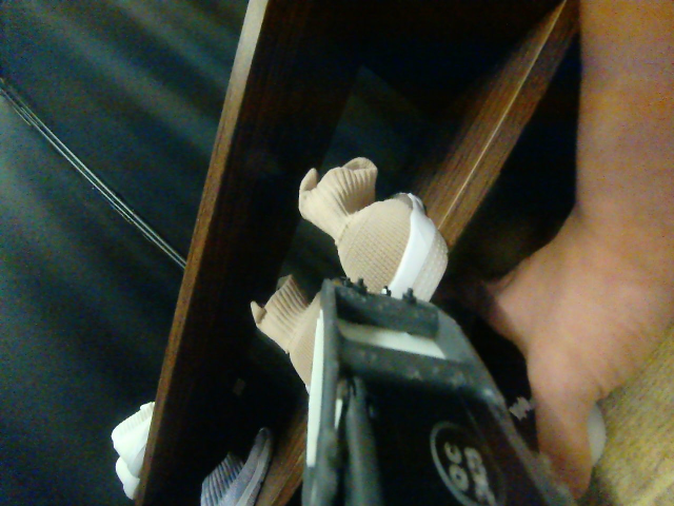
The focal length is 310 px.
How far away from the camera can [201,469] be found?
0.341 meters

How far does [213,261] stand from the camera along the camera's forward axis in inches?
9.04

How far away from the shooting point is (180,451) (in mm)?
326
